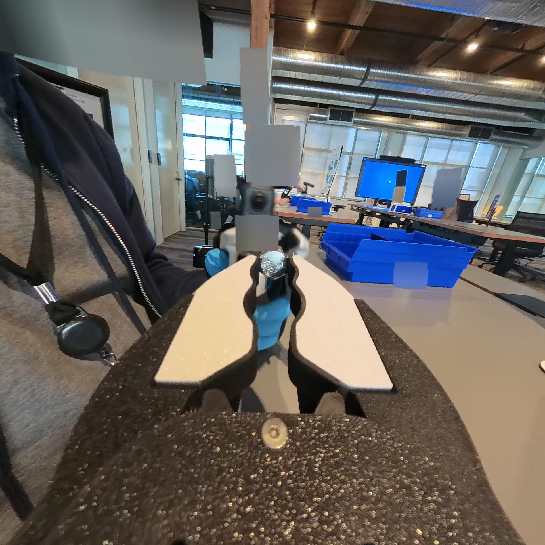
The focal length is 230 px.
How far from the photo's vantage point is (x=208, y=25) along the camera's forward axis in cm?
321.8

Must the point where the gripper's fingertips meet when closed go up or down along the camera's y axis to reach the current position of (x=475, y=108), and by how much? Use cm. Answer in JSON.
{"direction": "up", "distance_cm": 315.2}

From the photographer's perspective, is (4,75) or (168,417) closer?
(168,417)

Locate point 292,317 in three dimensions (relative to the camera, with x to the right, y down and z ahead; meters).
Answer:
(0.030, 0.068, 0.347)

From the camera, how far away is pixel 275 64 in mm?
3708

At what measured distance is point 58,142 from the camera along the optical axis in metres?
0.219

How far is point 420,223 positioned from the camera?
2851 mm

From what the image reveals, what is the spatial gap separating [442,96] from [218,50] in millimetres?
3946

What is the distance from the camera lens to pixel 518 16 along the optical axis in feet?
6.691

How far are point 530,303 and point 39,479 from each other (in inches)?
31.32

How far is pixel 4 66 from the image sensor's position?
0.573ft

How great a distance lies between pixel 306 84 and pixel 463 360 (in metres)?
5.360

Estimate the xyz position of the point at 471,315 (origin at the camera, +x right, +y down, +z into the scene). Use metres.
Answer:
(0.363, 0.078, 0.418)

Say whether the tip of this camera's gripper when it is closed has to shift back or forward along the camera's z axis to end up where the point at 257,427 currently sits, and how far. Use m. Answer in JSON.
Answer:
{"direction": "back", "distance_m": 0.094}

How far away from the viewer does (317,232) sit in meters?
4.703

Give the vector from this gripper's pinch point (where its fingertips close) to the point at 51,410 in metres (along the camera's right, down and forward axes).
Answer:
(-0.146, 0.099, 0.006)

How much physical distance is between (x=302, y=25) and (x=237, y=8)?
38.34 inches

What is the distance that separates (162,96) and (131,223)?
12.660 feet

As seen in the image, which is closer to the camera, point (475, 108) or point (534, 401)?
point (534, 401)

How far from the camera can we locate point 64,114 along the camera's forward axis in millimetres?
234

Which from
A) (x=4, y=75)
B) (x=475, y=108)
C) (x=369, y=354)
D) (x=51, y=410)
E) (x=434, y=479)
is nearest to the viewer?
(x=434, y=479)

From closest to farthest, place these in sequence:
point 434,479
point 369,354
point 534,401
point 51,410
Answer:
point 434,479 < point 369,354 < point 51,410 < point 534,401

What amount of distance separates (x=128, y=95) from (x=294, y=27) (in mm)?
2774

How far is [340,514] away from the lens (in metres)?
0.040

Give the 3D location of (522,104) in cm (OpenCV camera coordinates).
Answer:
(436.0, -293.2, 399.3)

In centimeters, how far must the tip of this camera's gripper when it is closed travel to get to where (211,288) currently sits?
5.6

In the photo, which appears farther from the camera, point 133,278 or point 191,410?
point 133,278
